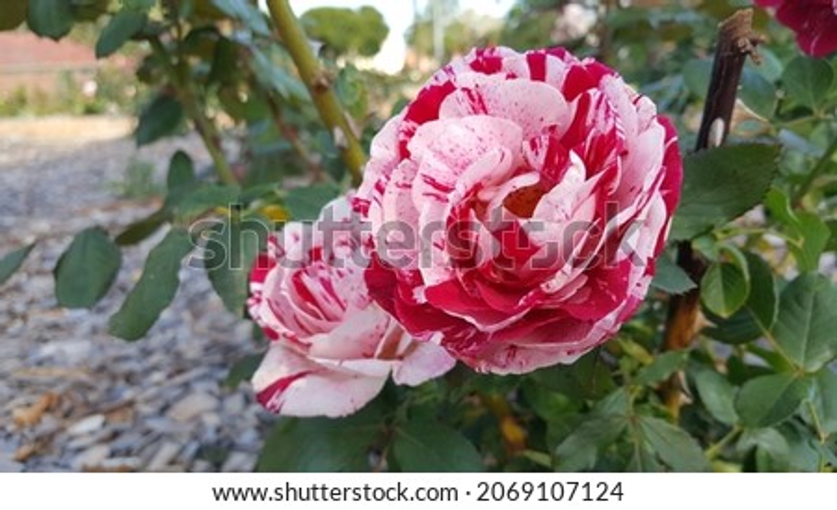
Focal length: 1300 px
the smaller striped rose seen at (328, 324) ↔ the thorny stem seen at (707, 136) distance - 13.9 centimeters
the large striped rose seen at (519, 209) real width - 8.7 centimeters
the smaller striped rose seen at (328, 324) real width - 6.4 centimeters
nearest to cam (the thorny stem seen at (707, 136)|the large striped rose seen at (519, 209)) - the large striped rose
